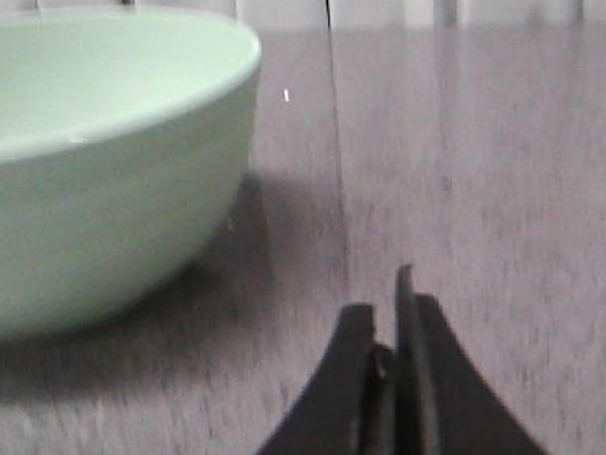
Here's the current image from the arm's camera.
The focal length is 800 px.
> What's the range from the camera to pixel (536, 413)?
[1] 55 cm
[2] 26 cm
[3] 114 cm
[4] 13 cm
2
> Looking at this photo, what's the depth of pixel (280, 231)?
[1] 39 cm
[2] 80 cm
1
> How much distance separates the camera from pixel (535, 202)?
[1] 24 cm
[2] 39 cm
2
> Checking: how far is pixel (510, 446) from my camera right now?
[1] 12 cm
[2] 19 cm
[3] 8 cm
3
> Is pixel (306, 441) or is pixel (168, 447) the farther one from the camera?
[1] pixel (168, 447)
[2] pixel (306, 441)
1
